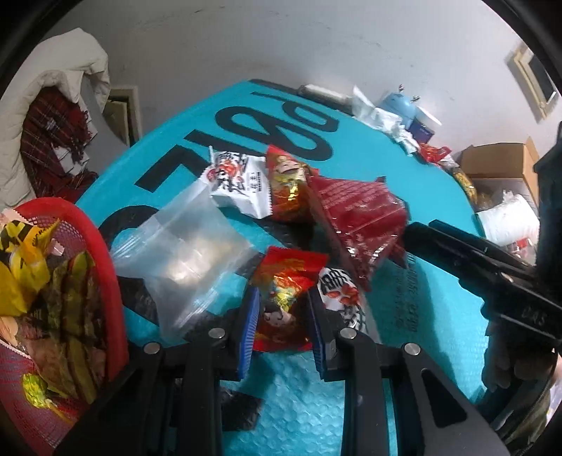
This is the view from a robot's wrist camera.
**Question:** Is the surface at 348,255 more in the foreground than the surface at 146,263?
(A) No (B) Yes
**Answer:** A

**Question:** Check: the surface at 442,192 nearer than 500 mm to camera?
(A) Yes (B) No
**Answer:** A

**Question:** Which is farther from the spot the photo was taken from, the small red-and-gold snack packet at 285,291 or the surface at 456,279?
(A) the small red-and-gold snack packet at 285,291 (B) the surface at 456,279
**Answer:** B

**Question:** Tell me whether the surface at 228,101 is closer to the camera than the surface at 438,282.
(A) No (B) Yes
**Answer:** A

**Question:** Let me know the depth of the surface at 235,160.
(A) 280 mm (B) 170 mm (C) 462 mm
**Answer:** B

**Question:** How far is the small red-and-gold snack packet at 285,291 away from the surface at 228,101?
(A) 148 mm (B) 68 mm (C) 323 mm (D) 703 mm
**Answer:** C

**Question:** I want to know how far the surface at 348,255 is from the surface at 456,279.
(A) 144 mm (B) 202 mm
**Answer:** B

